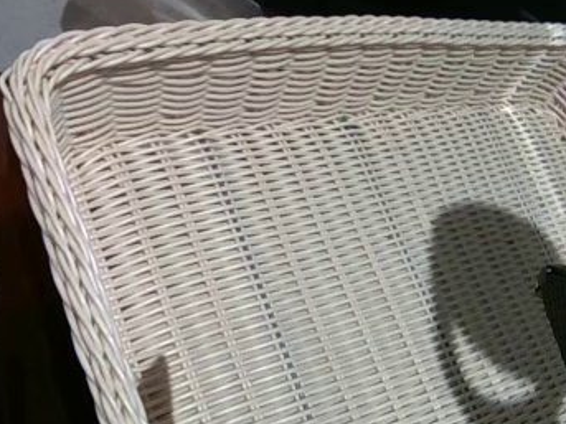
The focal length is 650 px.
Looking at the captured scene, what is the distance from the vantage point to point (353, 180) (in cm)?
39.0

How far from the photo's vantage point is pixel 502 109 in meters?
0.501

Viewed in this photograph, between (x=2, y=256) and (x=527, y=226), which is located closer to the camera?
(x=2, y=256)

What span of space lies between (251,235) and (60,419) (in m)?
0.135

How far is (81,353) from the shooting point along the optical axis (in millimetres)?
221

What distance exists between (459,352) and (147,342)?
0.620ft

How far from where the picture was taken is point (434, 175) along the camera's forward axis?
1.412 feet

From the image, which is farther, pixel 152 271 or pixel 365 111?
pixel 365 111

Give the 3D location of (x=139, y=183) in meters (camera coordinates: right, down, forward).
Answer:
(-0.071, -0.014, 0.315)

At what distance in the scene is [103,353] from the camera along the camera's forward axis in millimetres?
219

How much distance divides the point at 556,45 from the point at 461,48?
0.097 metres

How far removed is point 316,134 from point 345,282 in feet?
0.296

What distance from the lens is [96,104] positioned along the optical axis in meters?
0.294

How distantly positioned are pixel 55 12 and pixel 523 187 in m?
0.529

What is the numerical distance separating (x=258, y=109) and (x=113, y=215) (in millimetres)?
107

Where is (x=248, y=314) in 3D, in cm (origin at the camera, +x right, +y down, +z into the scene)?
(-1.8, 5.1, 32.2)

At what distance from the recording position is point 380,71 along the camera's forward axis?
1.291 feet

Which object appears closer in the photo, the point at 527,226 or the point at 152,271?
the point at 152,271

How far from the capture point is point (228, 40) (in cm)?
30.7

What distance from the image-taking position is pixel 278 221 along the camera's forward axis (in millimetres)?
352

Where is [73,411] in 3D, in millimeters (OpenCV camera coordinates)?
(-86, 83, 257)
